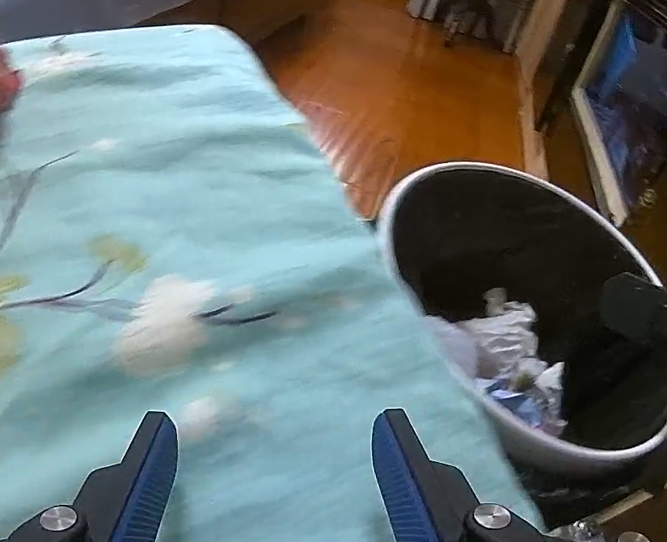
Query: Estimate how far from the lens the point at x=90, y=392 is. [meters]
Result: Somewhere near 0.151 meters.
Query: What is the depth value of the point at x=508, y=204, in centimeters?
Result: The camera is 33.3 centimeters from the point at x=508, y=204.
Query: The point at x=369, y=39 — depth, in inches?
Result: 70.4 inches or so.
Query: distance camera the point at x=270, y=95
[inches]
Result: About 11.1 inches from the camera.
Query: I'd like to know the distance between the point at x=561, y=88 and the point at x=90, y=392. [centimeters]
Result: roughly 126.5 centimeters
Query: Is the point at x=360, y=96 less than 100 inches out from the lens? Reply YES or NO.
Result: YES
